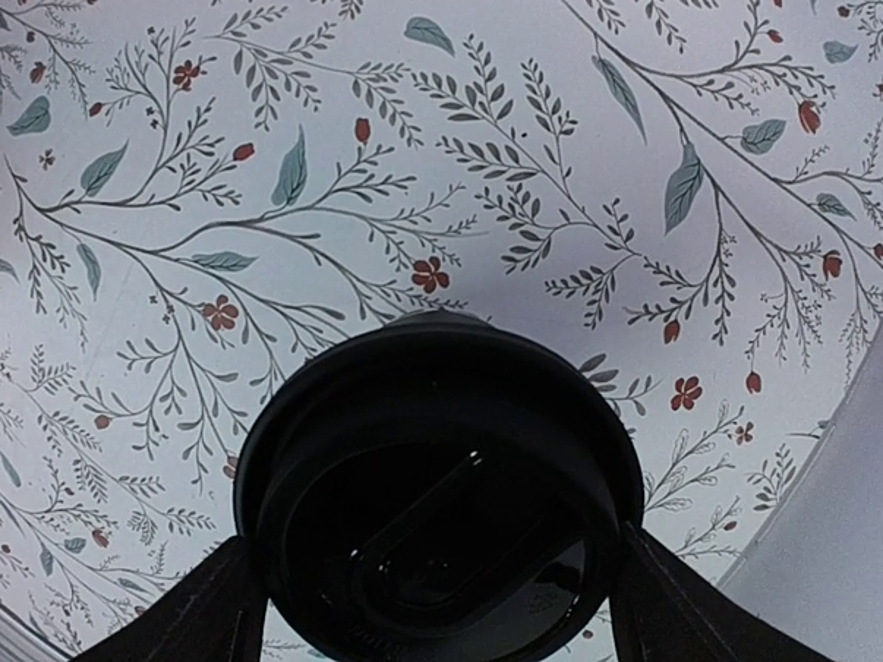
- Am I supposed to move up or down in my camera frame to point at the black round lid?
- Up
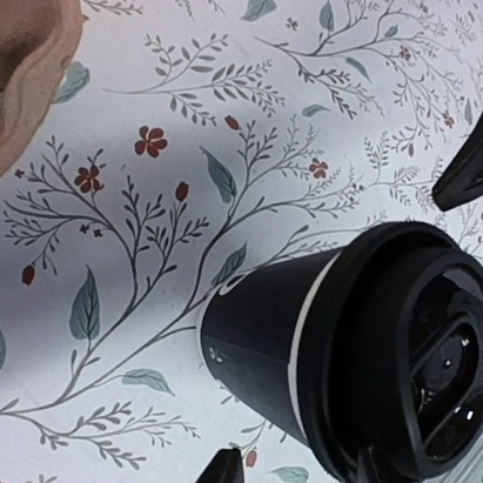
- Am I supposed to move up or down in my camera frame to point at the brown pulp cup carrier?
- Up
